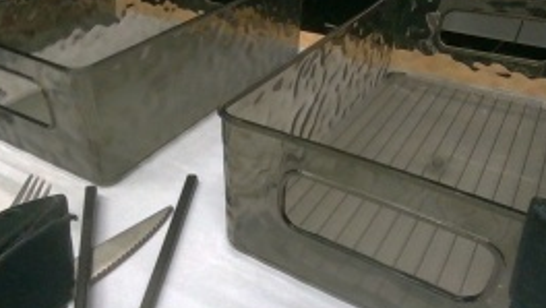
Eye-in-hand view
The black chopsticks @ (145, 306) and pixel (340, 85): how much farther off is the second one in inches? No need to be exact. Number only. 5
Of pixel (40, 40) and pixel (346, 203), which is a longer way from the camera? pixel (40, 40)
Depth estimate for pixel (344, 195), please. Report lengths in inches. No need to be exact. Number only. 10
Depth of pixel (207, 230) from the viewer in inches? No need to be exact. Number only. 9
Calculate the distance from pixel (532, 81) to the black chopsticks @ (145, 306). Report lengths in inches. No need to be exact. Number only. 13
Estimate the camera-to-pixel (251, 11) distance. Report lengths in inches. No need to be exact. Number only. 14
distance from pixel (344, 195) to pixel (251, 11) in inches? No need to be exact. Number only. 7
